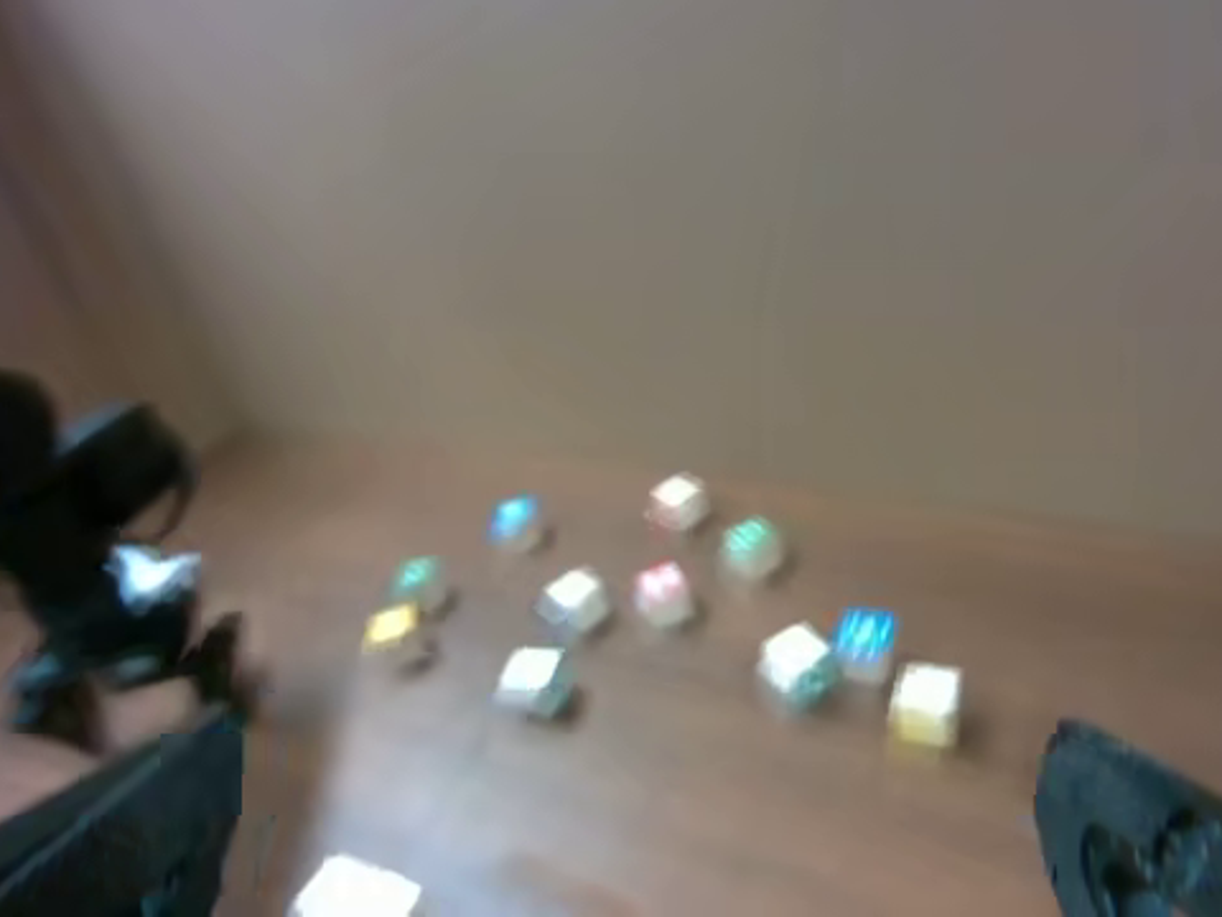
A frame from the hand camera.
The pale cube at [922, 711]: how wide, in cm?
3.4 centimeters

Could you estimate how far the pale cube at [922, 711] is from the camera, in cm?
44.5 centimeters

